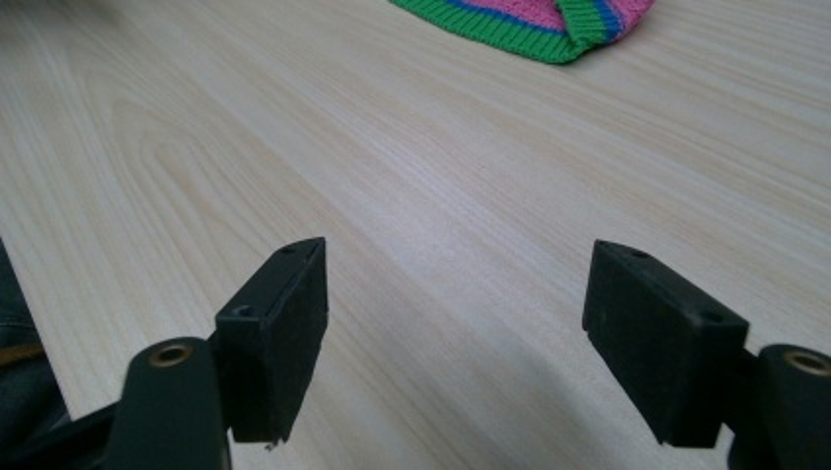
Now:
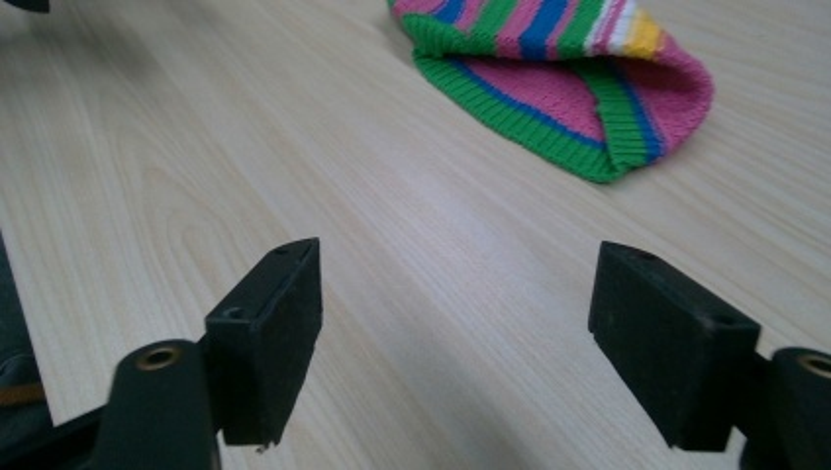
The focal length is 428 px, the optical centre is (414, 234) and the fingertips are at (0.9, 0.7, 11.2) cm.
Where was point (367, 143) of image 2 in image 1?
[334, 59]
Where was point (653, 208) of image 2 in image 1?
[619, 80]
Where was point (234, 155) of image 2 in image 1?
[202, 82]
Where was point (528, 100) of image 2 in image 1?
[488, 4]
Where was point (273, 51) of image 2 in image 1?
out of view
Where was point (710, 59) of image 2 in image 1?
out of view
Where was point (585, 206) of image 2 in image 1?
[551, 86]
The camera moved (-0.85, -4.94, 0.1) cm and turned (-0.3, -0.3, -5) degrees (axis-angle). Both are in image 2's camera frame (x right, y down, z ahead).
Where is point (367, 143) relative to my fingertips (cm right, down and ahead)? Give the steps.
Match in image 1: (334, 59)
Lens distortion: small
Without the rotation = (334, 59) rotated by (0.3, 0.3, 5) degrees = (352, 50)
Parallax in y = 50 − 143 = -93 px
Pixels from centre = 50 − 234 = -184 px
Depth = (focal length × move down − pixels from centre × move ahead) ÷ parallax = (428 × (-4.94) − (-184) × 0.1) ÷ (-93) = (-2114.32 − (-18.4)) ÷ (-93) = -2095.92 ÷ (-93) = 22.5 cm
Right of the camera = (x − centre x) × depth ÷ focal length = (367 − 414) × 22.5 ÷ 428 = -2.5 cm
Down from the camera = (y − centre y) × depth ÷ focal length = (143 − 234) × 22.5 ÷ 428 = -4.8 cm
Offset = (right, down, depth) − fingertips = (-2.5, -4.8, 22.5) − (0.9, 0.7, 11.2) = (-3.4, -5.5, 11.3) cm
Would closing now pinch that exact spot? no
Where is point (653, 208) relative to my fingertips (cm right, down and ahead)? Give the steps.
Match in image 1: (619, 80)
Lens distortion: small
Without the rotation = (619, 80) rotated by (0.3, 0.3, 5) degrees = (635, 96)
Parallax in y = 96 − 208 = -112 px
Pixels from centre = 96 − 234 = -138 px
Depth = (focal length × move down − pixels from centre × move ahead) ÷ parallax = (428 × (-4.94) − (-138) × 0.1) ÷ (-112) = (-2114.32 − (-13.8)) ÷ (-112) = -2100.52 ÷ (-112) = 18.8 cm
Right of the camera = (x − centre x) × depth ÷ focal length = (653 − 414) × 18.8 ÷ 428 = 10.5 cm
Down from the camera = (y − centre y) × depth ÷ focal length = (208 − 234) × 18.8 ÷ 428 = -1.1 cm
Offset = (right, down, depth) − fingertips = (10.5, -1.1, 18.8) − (0.9, 0.7, 11.2) = (9.6, -1.8, 7.6) cm
Would closing now pinch that exact spot? no
